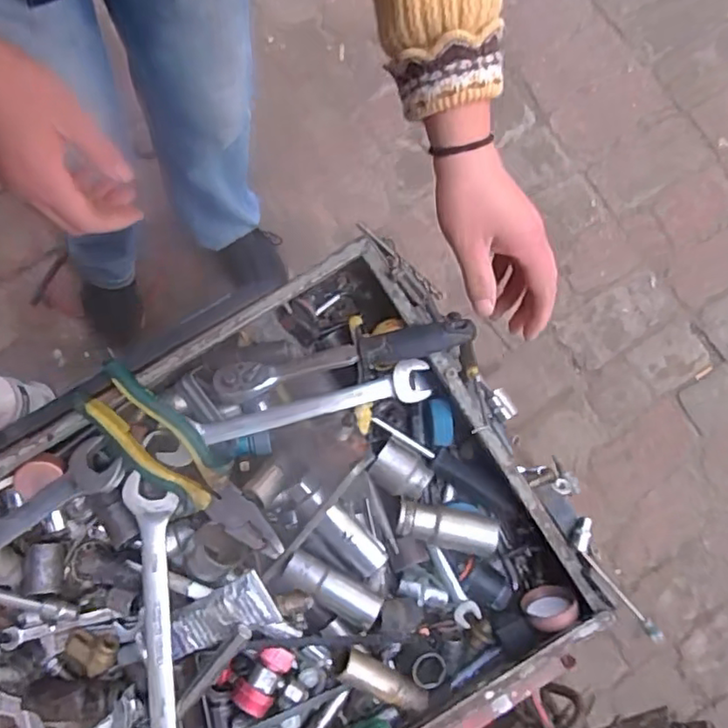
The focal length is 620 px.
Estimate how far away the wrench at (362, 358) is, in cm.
48.7
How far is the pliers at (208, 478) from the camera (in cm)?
47.5
